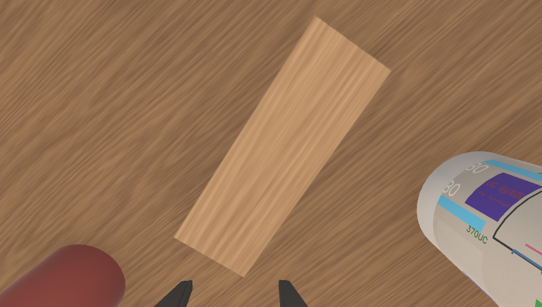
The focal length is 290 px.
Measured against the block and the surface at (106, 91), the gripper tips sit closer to the block.
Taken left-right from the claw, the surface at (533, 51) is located 13.2 cm to the right.
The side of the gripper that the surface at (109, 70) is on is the left.
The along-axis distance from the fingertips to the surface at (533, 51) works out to 3.2 cm.
